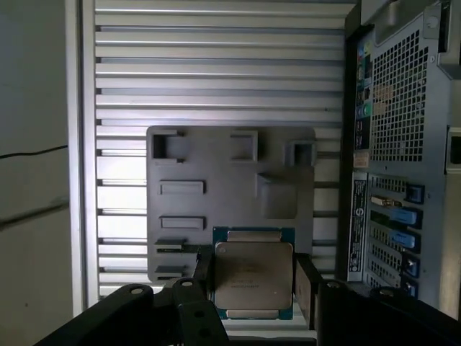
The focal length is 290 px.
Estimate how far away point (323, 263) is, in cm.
38.4
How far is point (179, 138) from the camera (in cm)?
36.6
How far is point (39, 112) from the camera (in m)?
1.190
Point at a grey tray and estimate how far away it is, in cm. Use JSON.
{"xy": [217, 209], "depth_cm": 37.2}
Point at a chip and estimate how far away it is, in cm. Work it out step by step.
Pixel: (253, 270)
Endpoints: (252, 310), (254, 242)
Apparent size = sqrt((254 - 252)^2 + (310 - 242)^2) = 68 px
True size ≈ 3.8 cm
Depth = focal length * true size / apparent size = 290 * 3.8 / 68 = 16.2 cm
